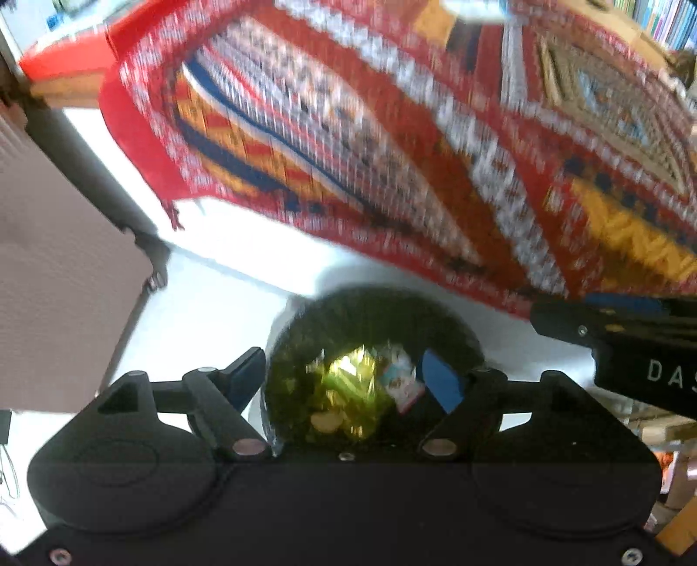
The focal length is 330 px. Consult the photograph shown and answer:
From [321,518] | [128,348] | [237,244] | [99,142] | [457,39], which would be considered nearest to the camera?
[321,518]

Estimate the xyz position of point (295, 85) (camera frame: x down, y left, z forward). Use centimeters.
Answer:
(-14.0, 3.8, 21.0)

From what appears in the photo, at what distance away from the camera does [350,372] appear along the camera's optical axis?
0.528 meters

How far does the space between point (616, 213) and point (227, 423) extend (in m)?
0.293

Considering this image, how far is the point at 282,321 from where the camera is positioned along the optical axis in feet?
2.642

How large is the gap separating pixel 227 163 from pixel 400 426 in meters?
0.475

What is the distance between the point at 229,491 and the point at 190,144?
0.300m

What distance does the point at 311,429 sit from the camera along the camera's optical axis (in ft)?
1.639

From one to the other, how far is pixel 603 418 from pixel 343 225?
31.4 centimetres

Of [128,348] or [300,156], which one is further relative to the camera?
[128,348]

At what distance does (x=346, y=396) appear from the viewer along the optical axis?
0.532 meters

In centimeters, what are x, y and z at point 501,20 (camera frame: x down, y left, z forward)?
(-33.1, -20.1, 28.9)

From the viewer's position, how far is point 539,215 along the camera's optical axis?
21.9 centimetres

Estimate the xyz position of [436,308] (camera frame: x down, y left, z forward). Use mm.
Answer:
(49, -128, 450)

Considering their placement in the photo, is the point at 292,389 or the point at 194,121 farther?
the point at 292,389

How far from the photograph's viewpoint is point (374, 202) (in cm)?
29.7

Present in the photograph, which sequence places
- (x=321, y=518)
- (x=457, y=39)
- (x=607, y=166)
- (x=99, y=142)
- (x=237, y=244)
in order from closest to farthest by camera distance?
(x=321, y=518) → (x=607, y=166) → (x=457, y=39) → (x=99, y=142) → (x=237, y=244)

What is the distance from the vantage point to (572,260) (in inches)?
9.69

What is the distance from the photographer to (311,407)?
52.5 centimetres

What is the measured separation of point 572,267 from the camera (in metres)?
0.254

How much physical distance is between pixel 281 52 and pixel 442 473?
293mm

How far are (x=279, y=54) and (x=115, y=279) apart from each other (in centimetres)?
68.0

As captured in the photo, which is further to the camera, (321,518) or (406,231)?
(406,231)
